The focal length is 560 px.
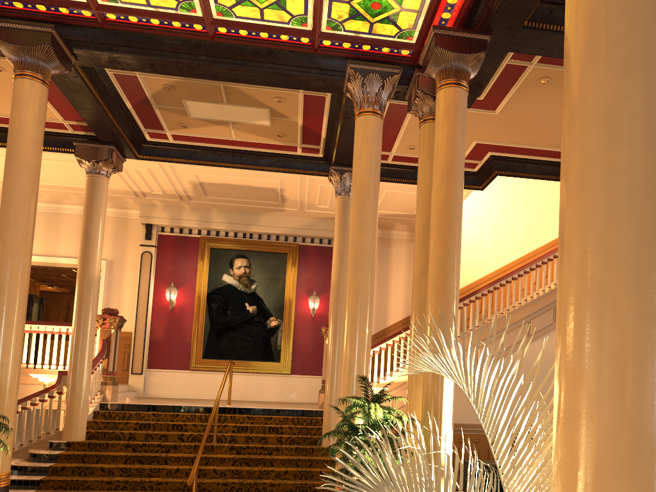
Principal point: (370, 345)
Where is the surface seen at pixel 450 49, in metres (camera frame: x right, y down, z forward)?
(0.80, -3.19, 6.00)

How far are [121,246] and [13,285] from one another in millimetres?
8786

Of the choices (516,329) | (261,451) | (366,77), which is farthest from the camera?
(516,329)

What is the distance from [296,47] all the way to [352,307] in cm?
331

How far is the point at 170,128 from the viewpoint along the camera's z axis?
9.35 meters

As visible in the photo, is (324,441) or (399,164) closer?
(324,441)

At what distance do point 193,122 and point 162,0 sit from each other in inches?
118

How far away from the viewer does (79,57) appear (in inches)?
269

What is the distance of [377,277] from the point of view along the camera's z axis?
50.0 feet

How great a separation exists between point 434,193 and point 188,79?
4193 mm

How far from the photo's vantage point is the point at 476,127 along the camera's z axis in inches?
350

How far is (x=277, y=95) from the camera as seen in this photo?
8.15m

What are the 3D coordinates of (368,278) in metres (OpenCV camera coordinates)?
(-0.05, -0.80, 6.70)

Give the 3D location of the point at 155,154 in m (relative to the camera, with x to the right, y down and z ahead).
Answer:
(-3.91, -3.42, 9.97)

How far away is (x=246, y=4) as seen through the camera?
6171 millimetres

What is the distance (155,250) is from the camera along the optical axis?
14228 mm

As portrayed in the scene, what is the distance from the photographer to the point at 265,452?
9422 millimetres

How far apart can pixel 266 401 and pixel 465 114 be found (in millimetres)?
9802

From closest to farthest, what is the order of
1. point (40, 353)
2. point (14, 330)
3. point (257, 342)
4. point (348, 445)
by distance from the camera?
point (348, 445)
point (14, 330)
point (40, 353)
point (257, 342)

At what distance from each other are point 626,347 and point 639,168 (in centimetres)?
35

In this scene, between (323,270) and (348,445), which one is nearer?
(348,445)

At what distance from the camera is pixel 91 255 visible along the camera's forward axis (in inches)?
367

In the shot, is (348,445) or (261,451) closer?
(348,445)
